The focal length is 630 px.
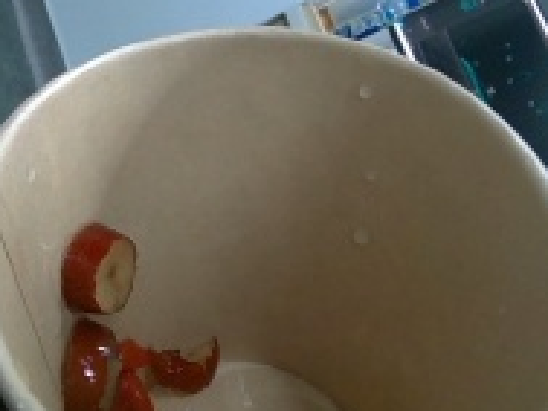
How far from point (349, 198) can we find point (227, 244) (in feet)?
0.098

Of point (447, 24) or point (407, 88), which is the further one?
point (447, 24)

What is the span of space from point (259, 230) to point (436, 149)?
4.5cm

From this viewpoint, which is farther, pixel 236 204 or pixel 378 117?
pixel 236 204

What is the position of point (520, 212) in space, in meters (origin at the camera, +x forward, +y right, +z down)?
(0.087, 0.032, 0.001)

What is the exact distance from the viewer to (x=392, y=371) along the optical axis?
119 millimetres

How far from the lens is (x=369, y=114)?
0.105 m

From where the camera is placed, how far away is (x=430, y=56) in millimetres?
1784

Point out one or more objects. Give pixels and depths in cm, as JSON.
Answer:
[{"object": "cup", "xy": [297, 261], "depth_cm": 13.4}]

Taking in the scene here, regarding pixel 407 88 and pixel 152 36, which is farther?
pixel 152 36

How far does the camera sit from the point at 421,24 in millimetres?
1788

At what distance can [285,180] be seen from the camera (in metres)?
0.122

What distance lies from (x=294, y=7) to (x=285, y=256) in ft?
4.545

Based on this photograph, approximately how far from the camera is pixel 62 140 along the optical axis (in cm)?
8.9

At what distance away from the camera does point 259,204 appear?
12.7 centimetres

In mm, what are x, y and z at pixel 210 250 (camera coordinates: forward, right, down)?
(134, -14, 9)

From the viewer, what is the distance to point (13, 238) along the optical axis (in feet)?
0.258
